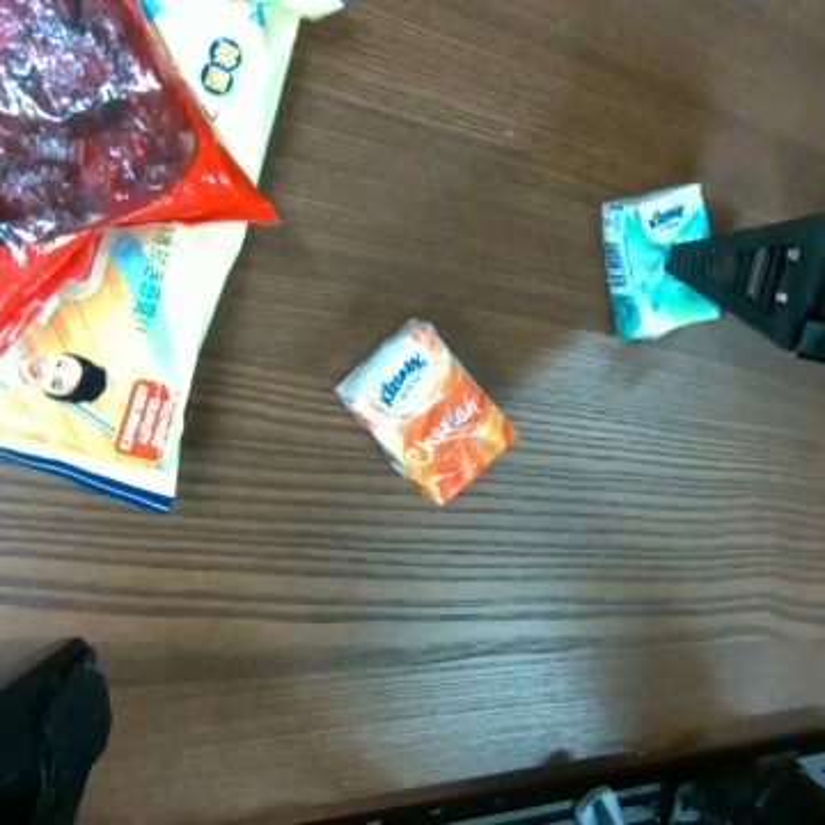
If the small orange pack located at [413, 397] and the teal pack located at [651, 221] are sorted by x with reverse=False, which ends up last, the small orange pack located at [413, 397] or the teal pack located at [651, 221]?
the teal pack
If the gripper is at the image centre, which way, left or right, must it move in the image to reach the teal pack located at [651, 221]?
right
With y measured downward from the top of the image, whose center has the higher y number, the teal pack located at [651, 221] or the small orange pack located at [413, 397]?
the small orange pack
